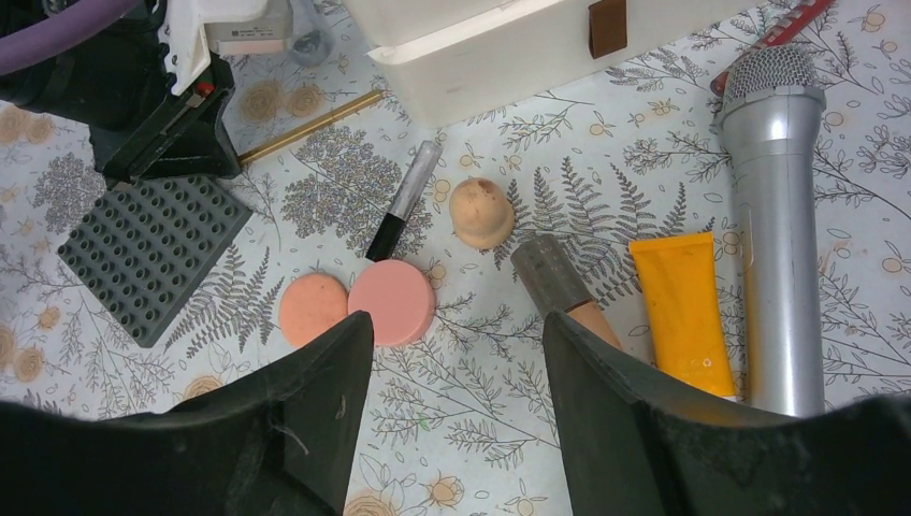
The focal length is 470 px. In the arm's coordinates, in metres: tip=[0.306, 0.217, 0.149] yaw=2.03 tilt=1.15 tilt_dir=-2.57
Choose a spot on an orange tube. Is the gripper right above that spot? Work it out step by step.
Orange tube: at (675, 262)
Where the gripper would land: (517, 351)
Offset right in the picture ≈ 0.093 m
Offset up in the picture ≈ 0.046 m
Picture right, in the arm's axes = (cos(yaw), sin(yaw)) = (cos(2.03), sin(2.03)) = (-0.443, 0.896)
Picture up, in the arm's axes = (-sin(yaw), cos(yaw)) = (-0.896, -0.443)
Move = offset right × picture right + offset up × picture up = 0.093 × (-0.443, 0.896) + 0.046 × (-0.896, -0.443) = (-0.082, 0.063) m
Goal = tip + move = (0.306, 0.217) + (-0.082, 0.063) = (0.224, 0.280) m
Length of the move = √((-0.082)² + 0.063²) = 0.103 m
Lined up (within 0.02 m)? 0.103 ≥ 0.02, so no
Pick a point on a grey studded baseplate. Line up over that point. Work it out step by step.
Grey studded baseplate: at (143, 247)
Where the gripper would land: (517, 351)
Offset right in the picture ≈ -0.287 m
Offset up in the picture ≈ 0.084 m
Picture right, in the arm's axes = (cos(yaw), sin(yaw)) = (cos(2.03), sin(2.03)) = (-0.443, 0.896)
Picture up, in the arm's axes = (-sin(yaw), cos(yaw)) = (-0.896, -0.443)
Move = offset right × picture right + offset up × picture up = -0.287 × (-0.443, 0.896) + 0.084 × (-0.896, -0.443) = (0.052, -0.294) m
Goal = tip + move = (0.306, 0.217) + (0.052, -0.294) = (0.358, -0.077) m
Length of the move = √(0.052² + (-0.294)²) = 0.299 m
Lined up before the move (within 0.02 m)? 0.299 ≥ 0.02, so no
